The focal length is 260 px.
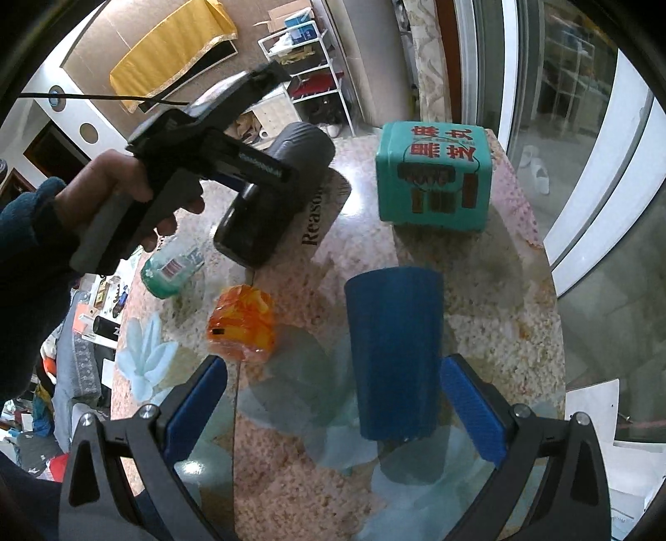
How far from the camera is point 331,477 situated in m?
0.179

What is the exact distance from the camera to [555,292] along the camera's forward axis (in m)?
0.178

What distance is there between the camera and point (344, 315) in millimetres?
236

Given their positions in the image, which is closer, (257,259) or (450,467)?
(450,467)

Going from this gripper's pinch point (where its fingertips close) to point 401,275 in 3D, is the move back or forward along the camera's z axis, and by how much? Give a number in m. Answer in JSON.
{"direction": "forward", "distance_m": 0.027}

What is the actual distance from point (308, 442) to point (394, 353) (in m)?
0.127

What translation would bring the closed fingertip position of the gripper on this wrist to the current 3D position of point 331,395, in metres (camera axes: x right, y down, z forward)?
(-0.004, 0.063, 0.081)

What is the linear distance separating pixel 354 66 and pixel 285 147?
132.0 cm

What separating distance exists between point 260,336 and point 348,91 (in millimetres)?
1585

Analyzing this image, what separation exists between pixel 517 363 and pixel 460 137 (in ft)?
0.627

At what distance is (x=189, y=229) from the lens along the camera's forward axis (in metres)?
0.370

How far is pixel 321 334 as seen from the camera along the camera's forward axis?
235 mm

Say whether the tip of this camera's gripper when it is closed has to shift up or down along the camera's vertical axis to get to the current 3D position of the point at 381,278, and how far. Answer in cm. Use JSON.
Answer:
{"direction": "up", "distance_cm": 3.9}

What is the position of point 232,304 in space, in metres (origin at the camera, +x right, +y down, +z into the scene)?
(-0.087, 0.018, 0.206)

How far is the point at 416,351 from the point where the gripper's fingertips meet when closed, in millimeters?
52

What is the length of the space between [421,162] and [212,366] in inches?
7.08

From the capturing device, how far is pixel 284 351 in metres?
0.240

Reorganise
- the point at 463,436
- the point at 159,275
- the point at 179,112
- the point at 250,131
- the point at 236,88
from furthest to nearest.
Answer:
the point at 250,131, the point at 159,275, the point at 463,436, the point at 236,88, the point at 179,112

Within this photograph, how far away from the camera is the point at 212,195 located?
386 mm

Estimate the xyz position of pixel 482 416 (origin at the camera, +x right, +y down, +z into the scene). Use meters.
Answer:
(0.052, 0.048, 0.071)

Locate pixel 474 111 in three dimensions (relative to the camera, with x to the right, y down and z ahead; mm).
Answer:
(795, -978, 1050)

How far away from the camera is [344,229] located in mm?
273

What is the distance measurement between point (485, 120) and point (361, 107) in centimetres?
77.0

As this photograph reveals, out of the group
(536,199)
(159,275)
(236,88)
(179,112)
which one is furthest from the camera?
(536,199)

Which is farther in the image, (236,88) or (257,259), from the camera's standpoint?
(257,259)

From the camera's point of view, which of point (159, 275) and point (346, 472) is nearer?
point (346, 472)

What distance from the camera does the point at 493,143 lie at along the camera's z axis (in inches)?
10.29
